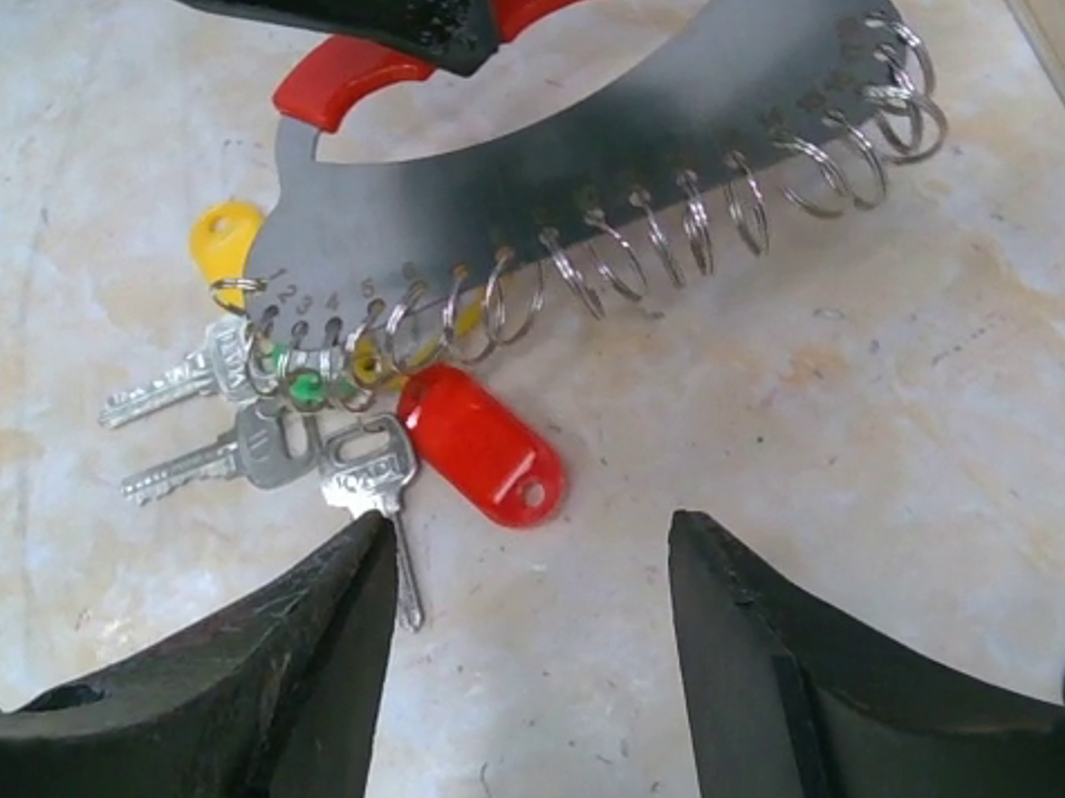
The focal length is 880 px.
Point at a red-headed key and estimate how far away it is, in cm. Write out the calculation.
Pixel: (467, 435)
Opposite edges: (450, 480), (510, 413)
Size in pixels = √((510 - 450)² + (480 - 413)²) = 90 px
Actual size ≈ 2.1 cm
Distance from the camera = focal length × actual size / size in pixels = 880 × 2.1 / 90 = 20.5 cm
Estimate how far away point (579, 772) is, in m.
0.182
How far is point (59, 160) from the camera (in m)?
0.267
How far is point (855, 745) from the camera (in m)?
0.061
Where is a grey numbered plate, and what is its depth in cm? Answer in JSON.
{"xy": [776, 54], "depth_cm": 18.0}
